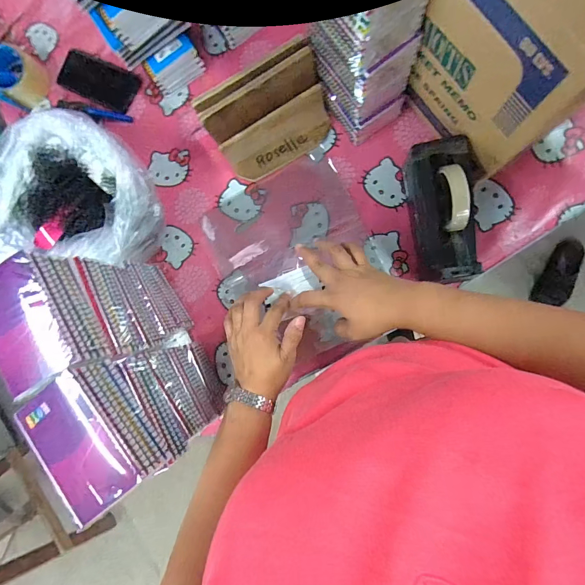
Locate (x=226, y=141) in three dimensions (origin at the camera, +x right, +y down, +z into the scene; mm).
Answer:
(-108, -246, 559)

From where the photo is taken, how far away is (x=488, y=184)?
0.552m

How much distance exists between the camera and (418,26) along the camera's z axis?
0.405m

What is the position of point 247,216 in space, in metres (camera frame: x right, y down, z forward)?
(-0.080, -0.136, 0.614)

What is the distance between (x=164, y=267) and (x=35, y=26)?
1.834 ft

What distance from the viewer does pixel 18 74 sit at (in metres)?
0.639

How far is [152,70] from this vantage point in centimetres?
58.5

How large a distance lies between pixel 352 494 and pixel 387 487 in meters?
0.020

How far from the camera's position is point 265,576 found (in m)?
0.180

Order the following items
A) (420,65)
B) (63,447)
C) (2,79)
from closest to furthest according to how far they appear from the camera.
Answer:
(63,447)
(420,65)
(2,79)

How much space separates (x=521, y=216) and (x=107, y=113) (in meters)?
0.750

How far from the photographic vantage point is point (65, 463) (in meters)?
0.345

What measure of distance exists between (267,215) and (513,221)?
40.3 centimetres

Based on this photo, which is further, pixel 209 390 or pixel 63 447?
pixel 209 390

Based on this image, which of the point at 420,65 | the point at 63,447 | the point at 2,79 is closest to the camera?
the point at 63,447

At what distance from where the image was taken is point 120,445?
1.099 ft

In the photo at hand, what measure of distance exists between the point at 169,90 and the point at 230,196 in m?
0.218

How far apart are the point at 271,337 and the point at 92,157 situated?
1.267ft

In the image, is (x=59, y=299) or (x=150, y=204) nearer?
(x=59, y=299)

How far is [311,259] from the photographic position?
44.5cm

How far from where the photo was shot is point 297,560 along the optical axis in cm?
17.9

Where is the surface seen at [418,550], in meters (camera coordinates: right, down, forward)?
(0.059, 0.121, 0.162)

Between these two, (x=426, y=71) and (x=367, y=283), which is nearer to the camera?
(x=367, y=283)
